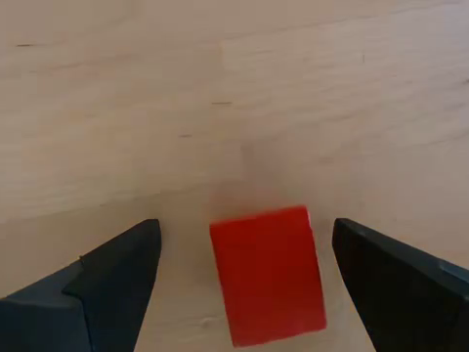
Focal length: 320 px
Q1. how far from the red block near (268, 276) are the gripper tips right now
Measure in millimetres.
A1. 26

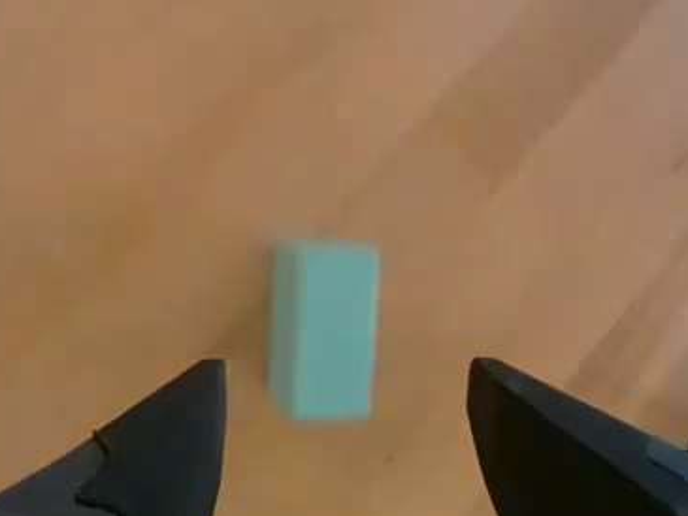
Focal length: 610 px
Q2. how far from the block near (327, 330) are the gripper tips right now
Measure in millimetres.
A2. 114

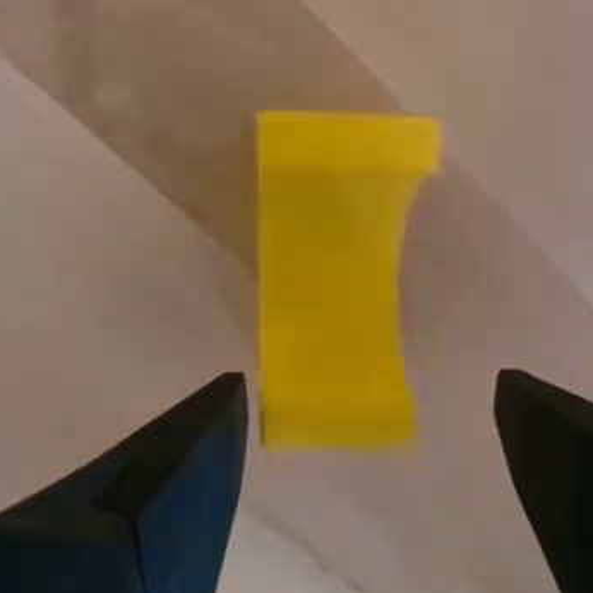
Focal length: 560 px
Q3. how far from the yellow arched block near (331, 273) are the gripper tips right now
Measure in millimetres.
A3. 26

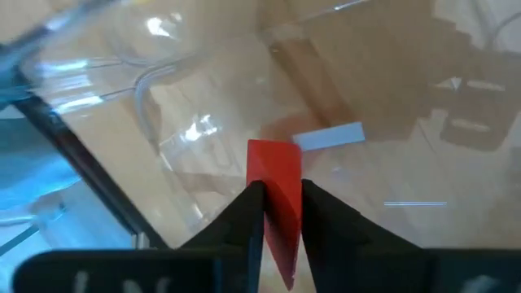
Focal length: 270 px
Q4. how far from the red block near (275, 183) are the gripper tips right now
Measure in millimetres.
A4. 19

